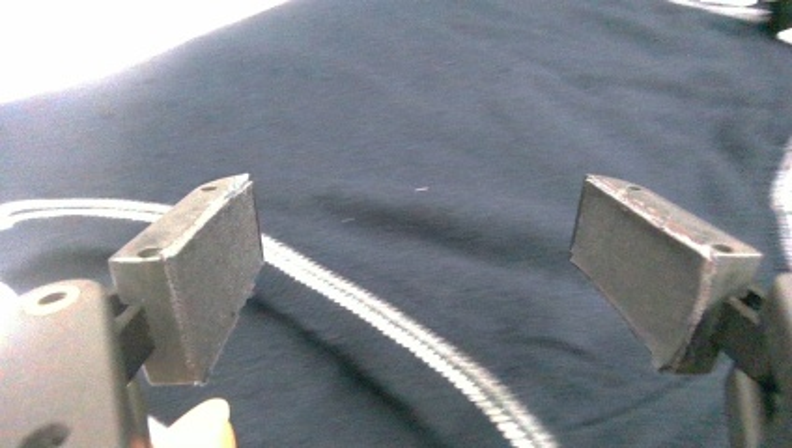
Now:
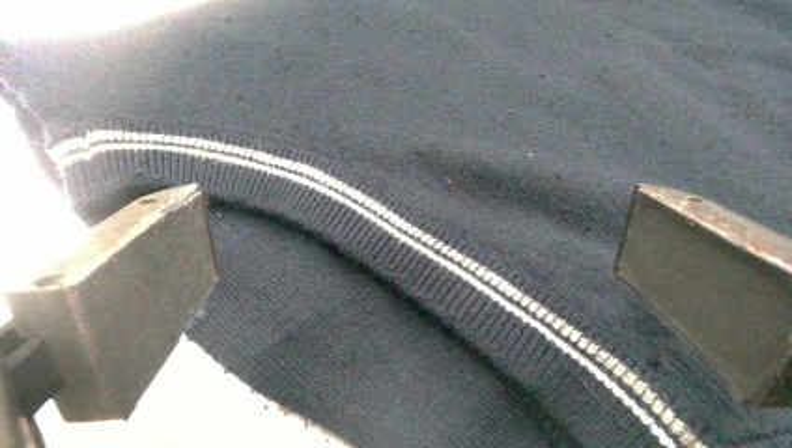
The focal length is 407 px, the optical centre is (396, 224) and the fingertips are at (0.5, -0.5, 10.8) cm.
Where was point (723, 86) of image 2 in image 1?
[602, 111]
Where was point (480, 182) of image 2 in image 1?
[376, 218]
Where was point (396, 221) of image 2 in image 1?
[293, 262]
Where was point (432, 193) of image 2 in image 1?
[332, 232]
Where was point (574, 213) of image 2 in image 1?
[457, 240]
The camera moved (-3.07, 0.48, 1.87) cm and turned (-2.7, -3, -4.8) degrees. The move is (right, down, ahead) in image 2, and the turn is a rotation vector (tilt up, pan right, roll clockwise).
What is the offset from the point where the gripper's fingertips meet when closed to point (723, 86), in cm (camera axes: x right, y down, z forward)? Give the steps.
Same point in image 1: (602, 111)
Lens distortion: small
Corrected for the turn = (602, 111) rotated by (2.7, 3, 4.8) degrees = (643, 106)
Shift in x = 643 - 723 = -80 px
Pixels from centre = 643 - 396 = 247 px
Depth = (focal length * move right - pixels from centre * move ahead) / shift = (407 * (-3.07) - 247 * 1.87) / (-80) = (-1249.49 - 461.89) / (-80) = -1711.38 / (-80) = 21.4 cm
Right of the camera ~ 17.4 cm
Down from the camera ~ -7.3 cm
From the fingertips = (right, down, depth) - fingertips = (17.4, -7.3, 21.4) - (0.5, -0.5, 10.8) = (16.9, -6.8, 10.6) cm
Would the fingertips close on that exact spot? no
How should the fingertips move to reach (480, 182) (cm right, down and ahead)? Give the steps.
Same point in image 1: (376, 218)
Lens distortion: small
Corrected for the turn = (376, 218) rotated by (2.7, 3, 4.8) degrees = (399, 198)
Shift in x = 399 - 480 = -81 px
Pixels from centre = 399 - 396 = 3 px
Depth = (focal length * move right - pixels from centre * move ahead) / shift = (407 * (-3.07) - 3 * 1.87) / (-81) = (-1249.49 - 5.61) / (-81) = -1255.1 / (-81) = 15.5 cm
Right of the camera = (x - centre x) * depth / focal length = (480 - 396) * 15.5 / 407 = 3.2 cm
Down from the camera = (y - centre y) * depth / focal length = (182 - 224) * 15.5 / 407 = -1.6 cm
From the fingertips = (right, down, depth) - fingertips = (3.2, -1.6, 15.5) - (0.5, -0.5, 10.8) = (2.7, -1.1, 4.7) cm
Would the fingertips close on that exact spot? no
